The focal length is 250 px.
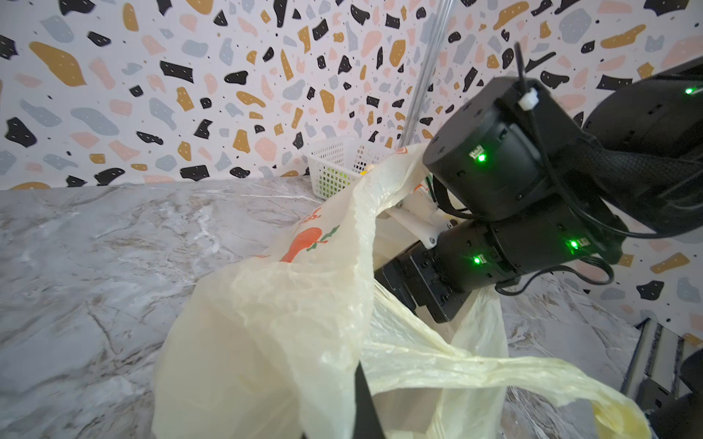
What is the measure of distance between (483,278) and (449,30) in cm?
81.8

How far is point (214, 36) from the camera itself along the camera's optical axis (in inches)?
18.83

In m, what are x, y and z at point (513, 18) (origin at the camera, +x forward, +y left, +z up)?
(0.608, -0.408, 0.493)

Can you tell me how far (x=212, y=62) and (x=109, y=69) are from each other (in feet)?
0.544

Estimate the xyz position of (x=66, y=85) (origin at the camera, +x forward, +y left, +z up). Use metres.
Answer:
(0.407, 0.462, 0.228)

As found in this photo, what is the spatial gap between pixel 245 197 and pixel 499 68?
2.343 feet

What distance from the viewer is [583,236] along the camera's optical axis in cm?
15.1

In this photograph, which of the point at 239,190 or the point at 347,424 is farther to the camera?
the point at 239,190

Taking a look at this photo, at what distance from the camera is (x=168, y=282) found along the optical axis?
33.4 cm

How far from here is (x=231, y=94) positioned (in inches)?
21.35

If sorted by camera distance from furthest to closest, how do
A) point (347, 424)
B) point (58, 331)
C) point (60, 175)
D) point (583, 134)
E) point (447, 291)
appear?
1. point (60, 175)
2. point (58, 331)
3. point (447, 291)
4. point (583, 134)
5. point (347, 424)

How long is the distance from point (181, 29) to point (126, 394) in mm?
542

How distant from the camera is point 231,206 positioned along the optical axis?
20.00 inches

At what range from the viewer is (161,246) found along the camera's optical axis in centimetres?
38.2

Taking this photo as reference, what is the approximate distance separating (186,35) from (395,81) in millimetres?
547

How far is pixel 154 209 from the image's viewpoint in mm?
448

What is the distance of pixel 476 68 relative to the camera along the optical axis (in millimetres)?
690

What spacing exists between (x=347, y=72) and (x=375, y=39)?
109mm

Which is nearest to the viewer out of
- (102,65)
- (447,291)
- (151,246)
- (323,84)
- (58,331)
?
(447,291)

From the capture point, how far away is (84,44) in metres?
0.396

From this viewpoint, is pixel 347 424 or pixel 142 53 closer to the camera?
pixel 347 424

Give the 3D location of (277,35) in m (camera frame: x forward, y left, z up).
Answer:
(0.534, 0.151, 0.399)
